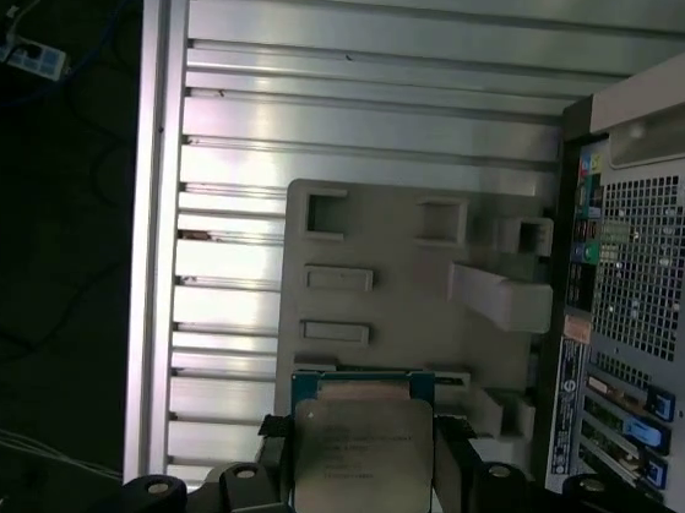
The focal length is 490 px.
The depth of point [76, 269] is 1.15 metres.
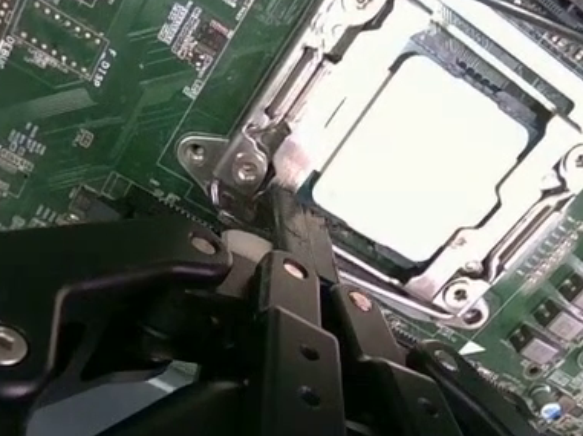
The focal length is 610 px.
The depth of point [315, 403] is 0.08 metres.
